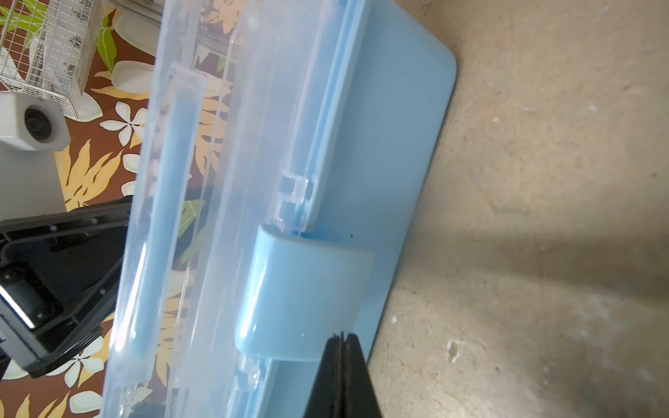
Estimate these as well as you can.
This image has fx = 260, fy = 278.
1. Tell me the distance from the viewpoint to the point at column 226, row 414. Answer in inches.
4.9 inches
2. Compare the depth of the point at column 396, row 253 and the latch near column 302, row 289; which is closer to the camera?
the latch near column 302, row 289
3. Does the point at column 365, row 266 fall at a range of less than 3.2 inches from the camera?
no
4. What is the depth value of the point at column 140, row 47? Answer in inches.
25.5 inches
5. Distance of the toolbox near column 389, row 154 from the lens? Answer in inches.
5.2 inches
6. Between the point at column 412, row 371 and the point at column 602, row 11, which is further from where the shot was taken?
the point at column 412, row 371
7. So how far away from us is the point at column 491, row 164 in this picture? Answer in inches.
4.6 inches
